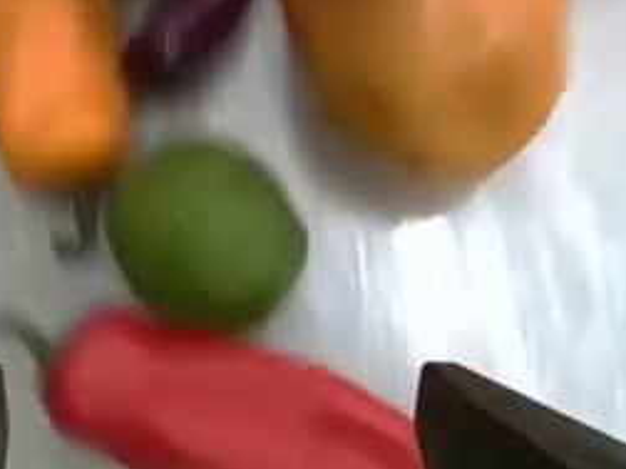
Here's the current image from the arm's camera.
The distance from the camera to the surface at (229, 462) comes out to 199mm.
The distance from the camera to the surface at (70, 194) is 234mm.
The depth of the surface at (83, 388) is 195mm.
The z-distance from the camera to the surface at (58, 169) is 214mm.
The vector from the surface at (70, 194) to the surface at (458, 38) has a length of 117mm.
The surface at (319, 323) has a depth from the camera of 233mm.
